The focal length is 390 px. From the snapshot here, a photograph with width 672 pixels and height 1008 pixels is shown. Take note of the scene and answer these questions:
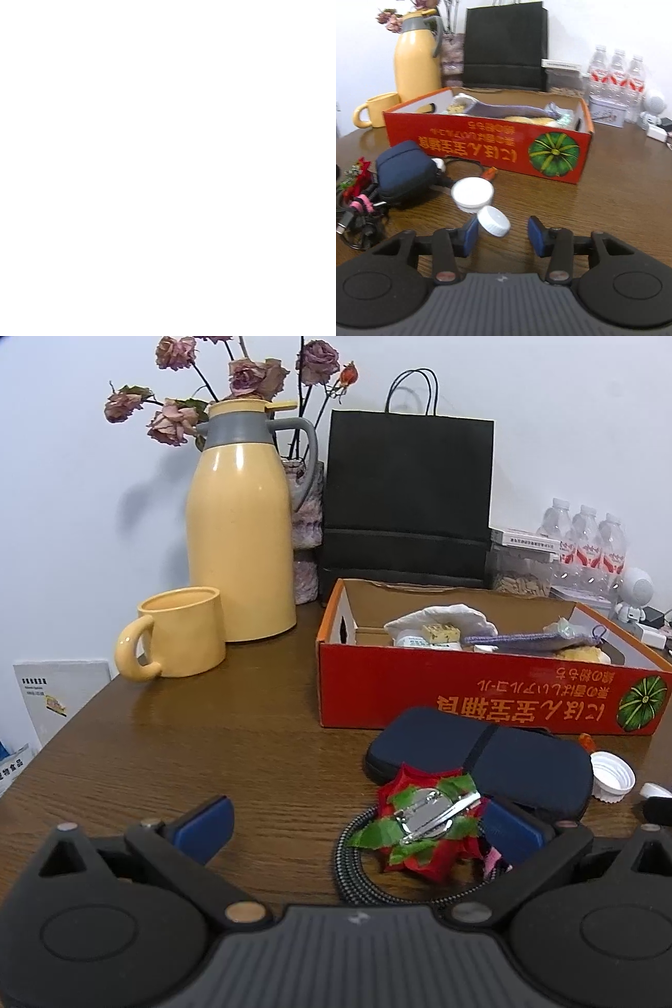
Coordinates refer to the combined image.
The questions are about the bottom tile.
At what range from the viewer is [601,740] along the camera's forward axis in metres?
0.281

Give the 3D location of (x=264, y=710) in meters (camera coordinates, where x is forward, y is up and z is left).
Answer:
(0.333, -0.033, 0.064)

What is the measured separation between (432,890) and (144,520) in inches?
32.50

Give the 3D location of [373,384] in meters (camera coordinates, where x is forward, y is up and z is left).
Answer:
(0.556, 0.532, -0.058)

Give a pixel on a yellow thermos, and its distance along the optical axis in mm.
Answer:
[240,528], 426 mm

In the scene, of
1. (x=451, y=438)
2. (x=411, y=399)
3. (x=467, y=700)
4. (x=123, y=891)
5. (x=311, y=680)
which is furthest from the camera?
(x=411, y=399)

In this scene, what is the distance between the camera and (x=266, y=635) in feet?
1.590

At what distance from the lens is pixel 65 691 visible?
2.927 ft

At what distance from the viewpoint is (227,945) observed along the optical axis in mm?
47

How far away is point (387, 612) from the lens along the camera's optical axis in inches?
19.36

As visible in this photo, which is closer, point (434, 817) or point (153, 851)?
point (153, 851)

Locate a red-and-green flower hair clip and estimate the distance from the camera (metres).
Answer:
(432, 822), 0.172 metres

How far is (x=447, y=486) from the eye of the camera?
0.528 m

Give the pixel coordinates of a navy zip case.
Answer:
(484, 754)

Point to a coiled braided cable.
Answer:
(354, 859)

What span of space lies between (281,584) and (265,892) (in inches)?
15.29

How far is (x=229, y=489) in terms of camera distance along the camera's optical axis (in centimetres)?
40.7

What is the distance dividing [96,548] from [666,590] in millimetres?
1312

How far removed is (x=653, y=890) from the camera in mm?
46

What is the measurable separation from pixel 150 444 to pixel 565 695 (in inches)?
32.94

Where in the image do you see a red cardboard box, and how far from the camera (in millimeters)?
(489, 693), 277 millimeters

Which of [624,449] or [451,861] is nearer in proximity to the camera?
[451,861]
